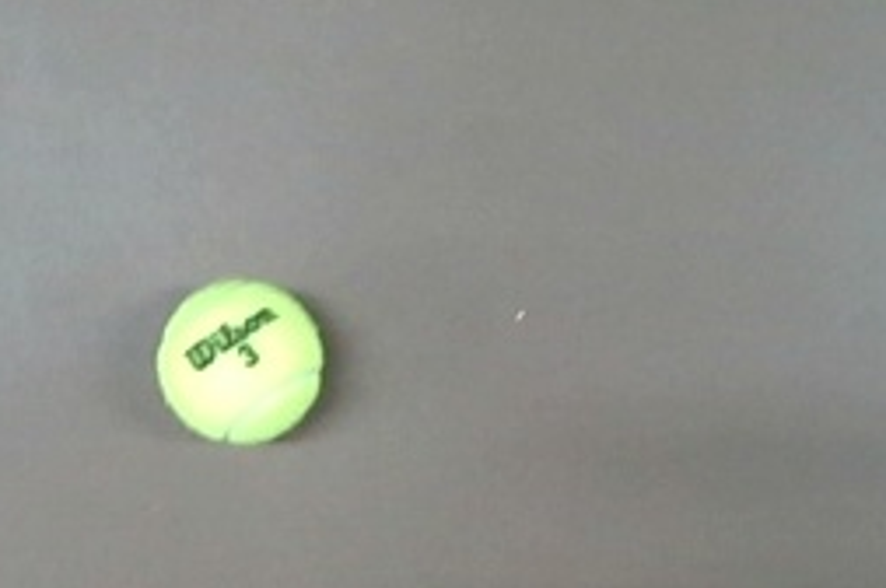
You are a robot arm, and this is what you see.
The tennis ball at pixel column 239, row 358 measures 0.065 m across.
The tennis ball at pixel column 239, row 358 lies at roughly 0.546 m from the camera.
